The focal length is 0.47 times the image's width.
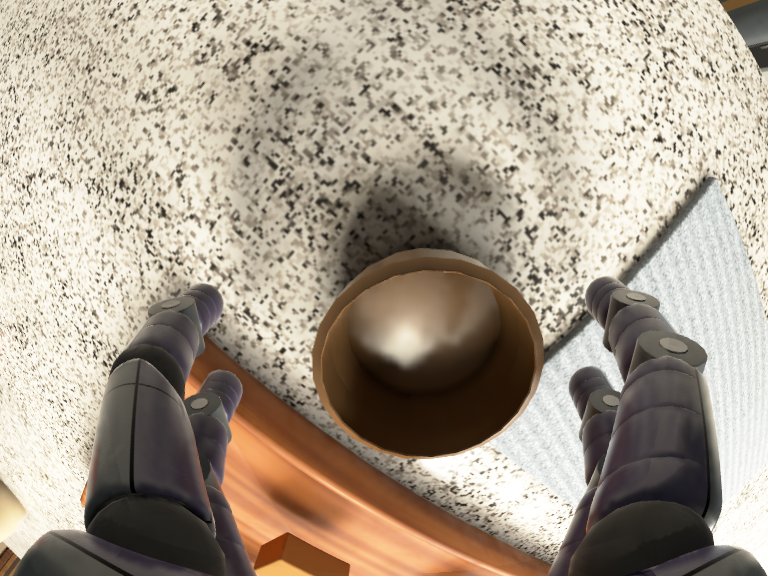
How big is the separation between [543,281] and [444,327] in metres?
0.062

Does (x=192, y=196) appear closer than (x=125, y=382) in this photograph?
No

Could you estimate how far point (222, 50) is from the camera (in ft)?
0.518

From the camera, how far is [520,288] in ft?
0.629

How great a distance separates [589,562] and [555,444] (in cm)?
21.7

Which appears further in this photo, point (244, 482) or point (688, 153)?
point (244, 482)

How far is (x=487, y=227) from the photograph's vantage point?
0.183 meters

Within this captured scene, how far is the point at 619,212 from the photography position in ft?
0.574

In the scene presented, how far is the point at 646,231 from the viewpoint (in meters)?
0.177

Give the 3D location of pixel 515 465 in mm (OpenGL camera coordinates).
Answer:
(96, -129, -233)

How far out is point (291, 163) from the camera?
0.582ft

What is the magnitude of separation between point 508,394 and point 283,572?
198 mm

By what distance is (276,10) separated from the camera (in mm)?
150

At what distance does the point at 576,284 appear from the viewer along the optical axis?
0.189m

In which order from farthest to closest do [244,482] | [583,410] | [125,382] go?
[244,482] → [583,410] → [125,382]

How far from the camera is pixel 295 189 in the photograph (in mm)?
181

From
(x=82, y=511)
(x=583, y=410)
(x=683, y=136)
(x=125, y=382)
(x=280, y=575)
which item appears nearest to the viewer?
(x=125, y=382)

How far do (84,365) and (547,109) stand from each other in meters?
0.379

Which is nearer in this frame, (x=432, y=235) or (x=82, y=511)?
(x=432, y=235)

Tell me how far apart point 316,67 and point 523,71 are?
107 millimetres

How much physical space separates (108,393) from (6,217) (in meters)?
0.312

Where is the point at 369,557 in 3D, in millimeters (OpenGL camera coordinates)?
(-13, -243, -266)

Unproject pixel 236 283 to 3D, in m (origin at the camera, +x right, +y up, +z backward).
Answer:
(-0.085, 0.003, -0.199)
